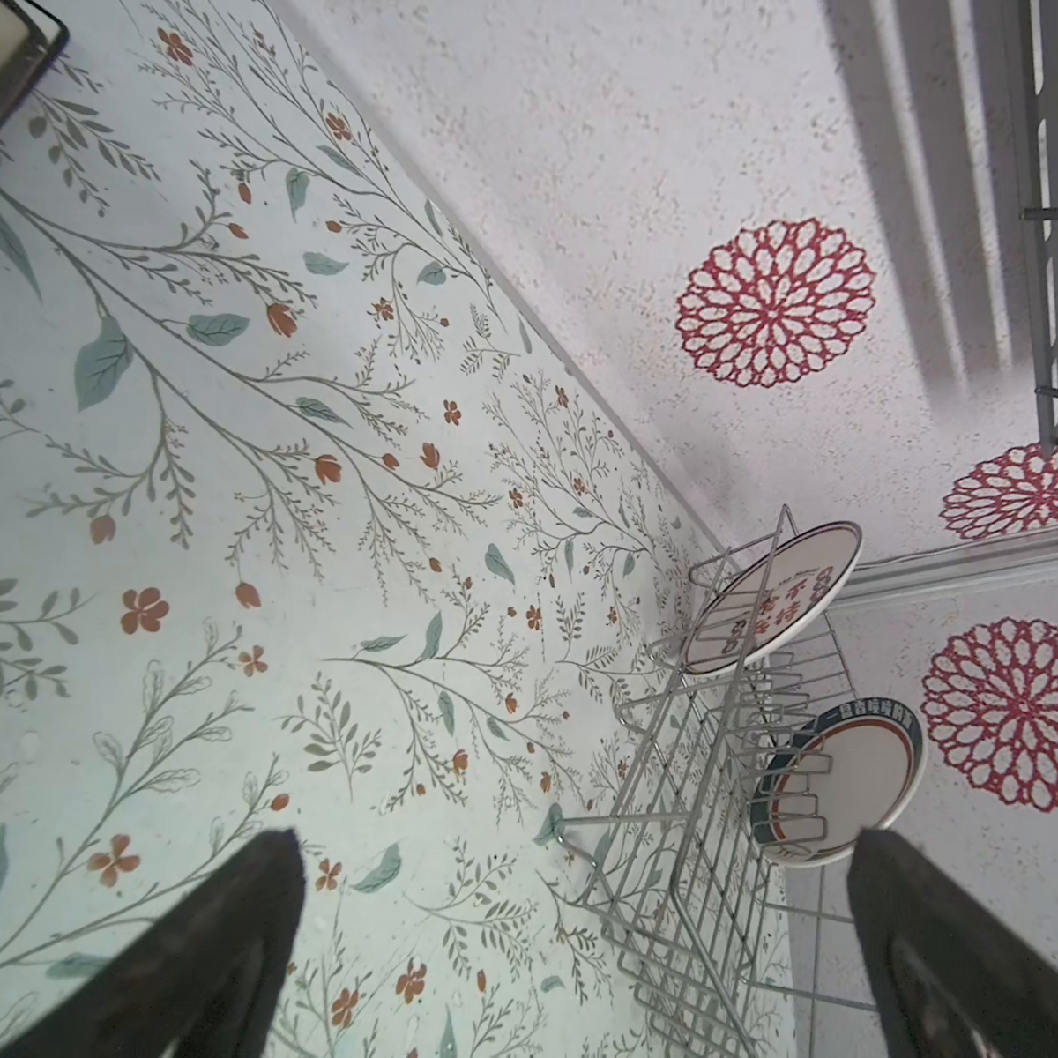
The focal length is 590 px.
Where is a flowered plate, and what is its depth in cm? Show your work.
Position in the image: (865, 733)
Edge pixels: (756, 841), (920, 722)
Apparent span = sqrt((920 - 756)^2 + (841 - 722)^2) = 203 px
Physical span ≈ 20.0 cm
Depth = focal length * physical span / apparent span = 590 * 20.0 / 203 = 58.1 cm
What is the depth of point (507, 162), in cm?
45.4
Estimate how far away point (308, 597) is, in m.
0.279
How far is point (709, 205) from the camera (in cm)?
46.7
